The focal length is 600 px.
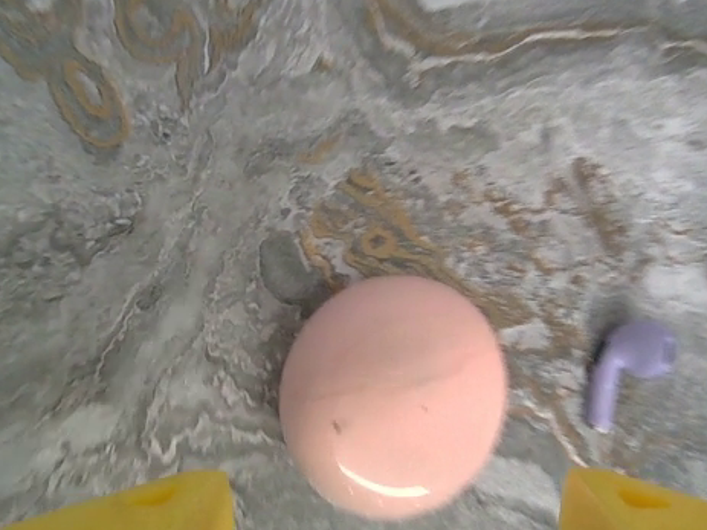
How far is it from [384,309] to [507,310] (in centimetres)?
4.9

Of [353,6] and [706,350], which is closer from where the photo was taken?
[353,6]

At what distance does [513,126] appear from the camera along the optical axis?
0.494ft

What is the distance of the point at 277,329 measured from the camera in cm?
12.6

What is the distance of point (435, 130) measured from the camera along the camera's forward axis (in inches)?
5.57

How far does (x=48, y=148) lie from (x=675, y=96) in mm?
167

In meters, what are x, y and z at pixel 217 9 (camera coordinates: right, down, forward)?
(-0.027, -0.051, 0.121)

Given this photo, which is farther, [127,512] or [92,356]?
[92,356]

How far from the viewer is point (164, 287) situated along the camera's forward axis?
0.385ft

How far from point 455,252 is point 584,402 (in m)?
0.059

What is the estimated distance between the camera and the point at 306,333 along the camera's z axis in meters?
0.116

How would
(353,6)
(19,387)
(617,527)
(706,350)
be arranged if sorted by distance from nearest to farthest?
1. (617,527)
2. (19,387)
3. (353,6)
4. (706,350)

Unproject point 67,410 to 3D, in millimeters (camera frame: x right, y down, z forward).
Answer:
(-52, 26, 111)

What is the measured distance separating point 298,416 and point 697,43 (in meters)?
0.165

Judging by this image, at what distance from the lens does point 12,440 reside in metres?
0.107

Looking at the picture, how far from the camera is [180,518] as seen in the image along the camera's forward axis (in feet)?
0.236

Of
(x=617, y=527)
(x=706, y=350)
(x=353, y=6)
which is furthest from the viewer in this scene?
(x=706, y=350)

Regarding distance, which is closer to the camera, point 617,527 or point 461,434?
point 617,527

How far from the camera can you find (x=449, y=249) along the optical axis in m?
0.143

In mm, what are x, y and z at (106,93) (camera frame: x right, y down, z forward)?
(-45, -32, 113)

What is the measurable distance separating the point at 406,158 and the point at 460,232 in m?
0.022

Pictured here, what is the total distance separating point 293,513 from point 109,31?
0.337 ft

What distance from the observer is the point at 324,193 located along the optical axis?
0.130m
